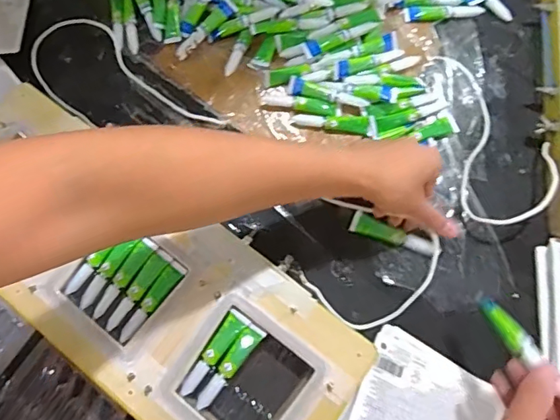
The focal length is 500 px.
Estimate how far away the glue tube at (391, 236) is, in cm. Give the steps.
Opposite edges: (350, 222), (434, 249)
Physical size ≈ 8.5 cm
Apparent size = √((434 − 350)² + (249 − 222)²) = 88 px
Depth = focal length × physical size / apparent size = 500 × 8.5 / 88 = 48.3 cm
